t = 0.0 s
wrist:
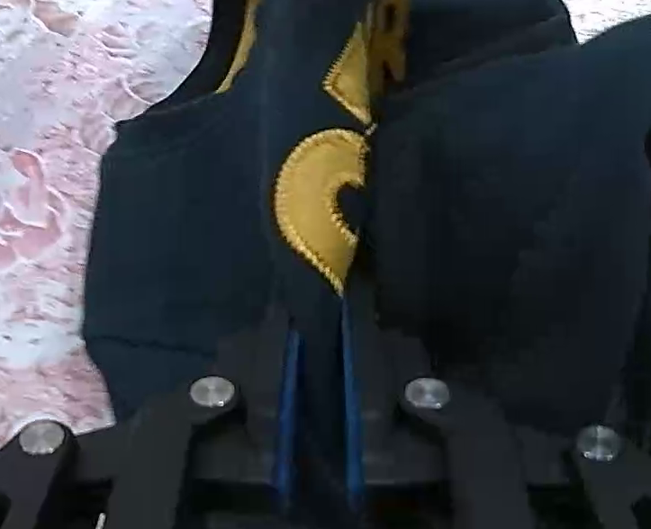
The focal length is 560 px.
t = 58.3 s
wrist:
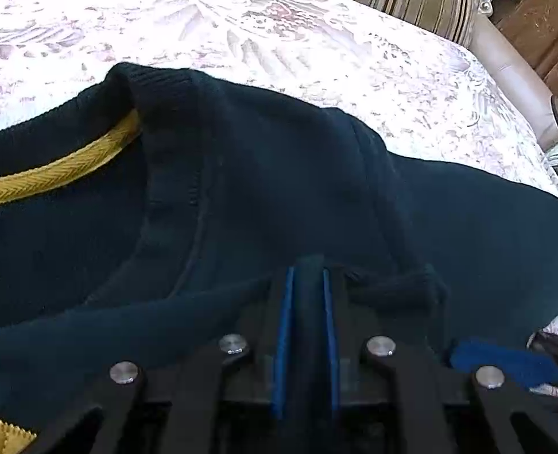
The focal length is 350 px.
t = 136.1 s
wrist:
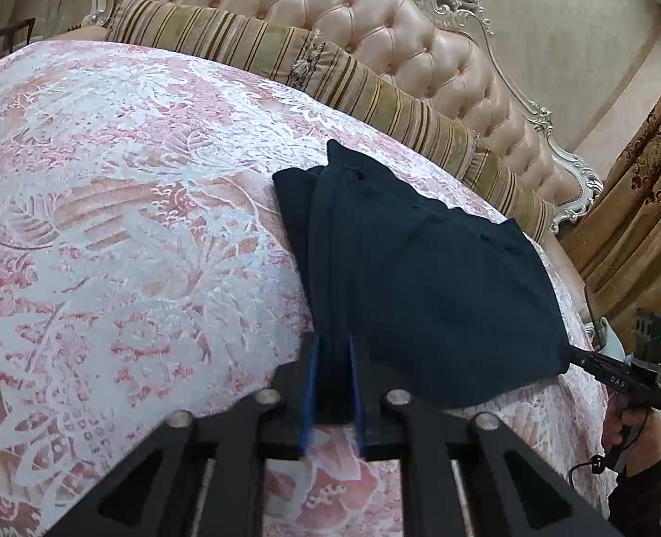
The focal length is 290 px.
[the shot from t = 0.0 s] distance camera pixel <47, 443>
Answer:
7.2 cm.
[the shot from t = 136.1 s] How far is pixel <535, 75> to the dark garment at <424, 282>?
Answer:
134.3 cm.
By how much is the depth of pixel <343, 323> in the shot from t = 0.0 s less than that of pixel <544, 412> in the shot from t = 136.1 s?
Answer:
11.5 cm.
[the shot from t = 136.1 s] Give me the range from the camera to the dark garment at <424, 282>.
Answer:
17.9 cm.
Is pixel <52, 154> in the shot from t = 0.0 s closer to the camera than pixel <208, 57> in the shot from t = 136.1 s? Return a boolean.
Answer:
True
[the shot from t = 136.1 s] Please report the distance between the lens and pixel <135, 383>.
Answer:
9.5 cm.
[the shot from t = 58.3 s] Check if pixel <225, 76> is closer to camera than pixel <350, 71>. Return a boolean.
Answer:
True
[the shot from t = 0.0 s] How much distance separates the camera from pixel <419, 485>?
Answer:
7.4 cm.
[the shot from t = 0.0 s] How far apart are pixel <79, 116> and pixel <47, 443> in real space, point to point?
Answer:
22.1 cm.
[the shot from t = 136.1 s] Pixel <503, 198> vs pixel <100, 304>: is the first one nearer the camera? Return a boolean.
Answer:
False
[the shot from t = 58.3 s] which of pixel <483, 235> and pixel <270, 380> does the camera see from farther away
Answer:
Pixel <483, 235>.
